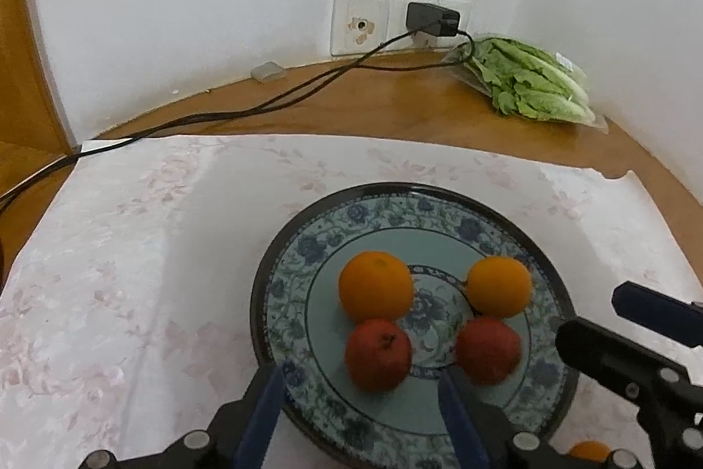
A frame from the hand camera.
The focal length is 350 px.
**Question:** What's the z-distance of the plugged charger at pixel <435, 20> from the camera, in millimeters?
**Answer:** 360 mm.

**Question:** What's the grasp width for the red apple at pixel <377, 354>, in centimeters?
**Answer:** About 3 cm across.

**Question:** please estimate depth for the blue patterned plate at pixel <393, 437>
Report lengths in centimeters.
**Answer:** Estimated at 14 cm.

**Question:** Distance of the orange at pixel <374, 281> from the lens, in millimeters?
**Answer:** The depth is 155 mm.

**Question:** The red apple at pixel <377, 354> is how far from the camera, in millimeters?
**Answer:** It's about 136 mm away.

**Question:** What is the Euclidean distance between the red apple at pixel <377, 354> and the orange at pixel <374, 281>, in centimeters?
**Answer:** About 3 cm.

